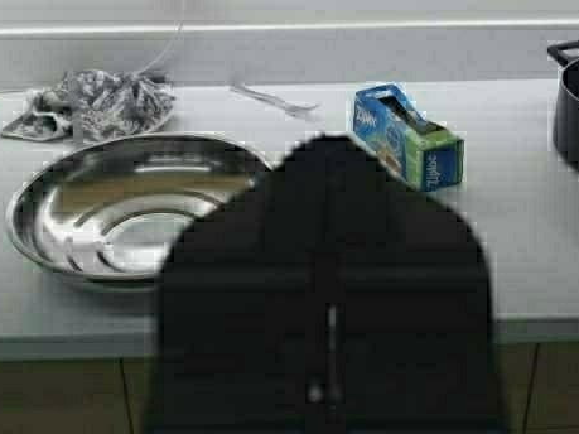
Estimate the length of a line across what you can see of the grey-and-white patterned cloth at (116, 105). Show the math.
Actual size: about 19.3 cm
Endpoints: (28, 105), (172, 105)
Size in the image = 172 - 28 = 144 px
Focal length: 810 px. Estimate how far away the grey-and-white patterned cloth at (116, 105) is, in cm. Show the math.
Distance = focal length * actual size / size in the image = 810 * 19.3 / 144 = 108.6 cm
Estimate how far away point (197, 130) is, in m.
1.108
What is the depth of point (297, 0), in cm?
120.1
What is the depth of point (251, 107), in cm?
117.4
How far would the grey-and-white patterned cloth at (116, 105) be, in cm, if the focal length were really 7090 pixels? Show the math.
Distance = focal length * actual size / size in the image = 7090 * 19.3 / 144 = 950.3 cm
